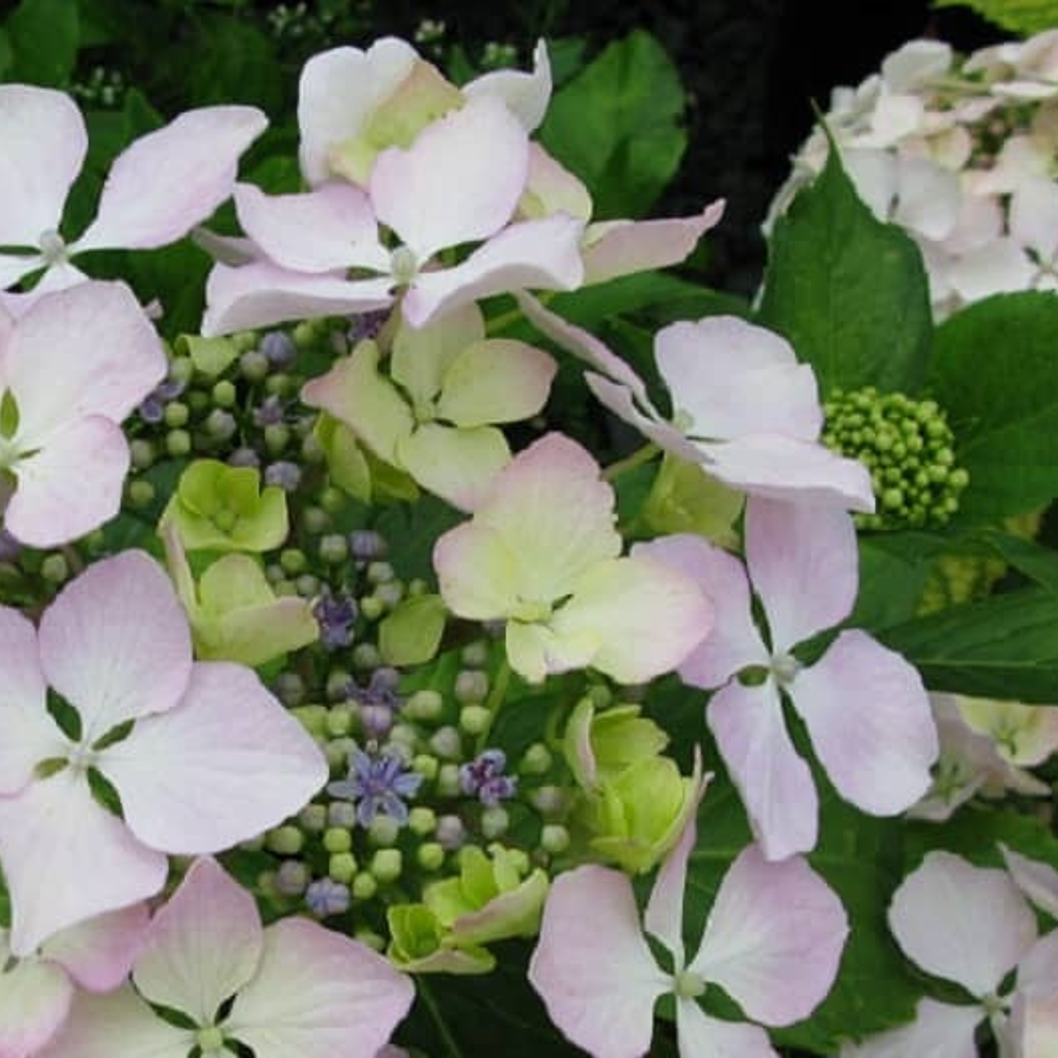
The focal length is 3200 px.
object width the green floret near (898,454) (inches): 0.7
